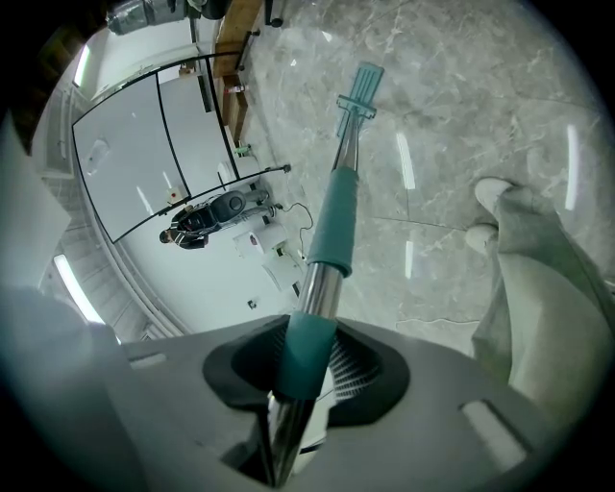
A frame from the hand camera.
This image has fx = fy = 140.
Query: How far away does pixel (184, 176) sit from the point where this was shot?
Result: 175 centimeters.
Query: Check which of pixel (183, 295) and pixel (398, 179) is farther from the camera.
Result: Pixel (183, 295).
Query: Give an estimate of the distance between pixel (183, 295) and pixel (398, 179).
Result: 325 centimeters.
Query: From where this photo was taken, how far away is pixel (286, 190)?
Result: 139 centimeters.
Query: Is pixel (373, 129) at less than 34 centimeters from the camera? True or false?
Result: False.
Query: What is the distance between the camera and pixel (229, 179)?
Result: 154 centimeters.
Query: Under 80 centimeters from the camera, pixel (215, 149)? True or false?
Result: False.
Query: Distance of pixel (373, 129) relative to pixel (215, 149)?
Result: 249 centimeters.
